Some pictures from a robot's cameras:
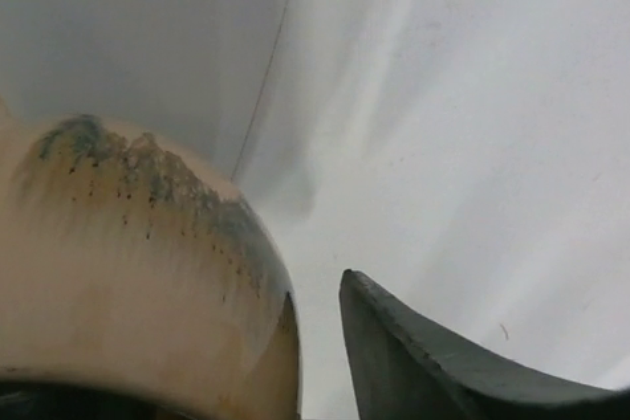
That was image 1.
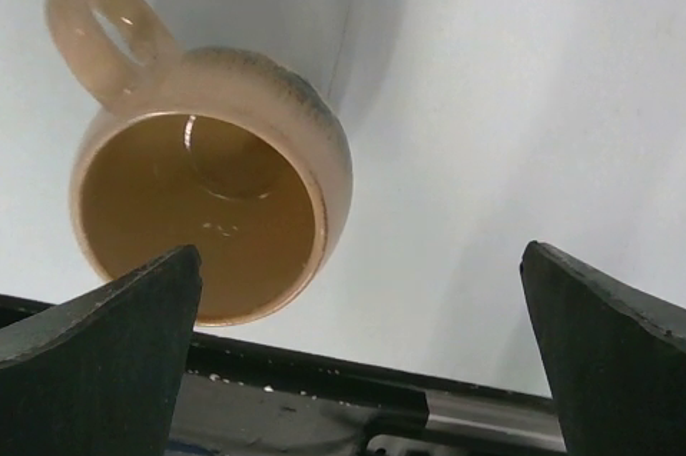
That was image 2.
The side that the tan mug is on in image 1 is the left.
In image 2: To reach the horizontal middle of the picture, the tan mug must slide right.
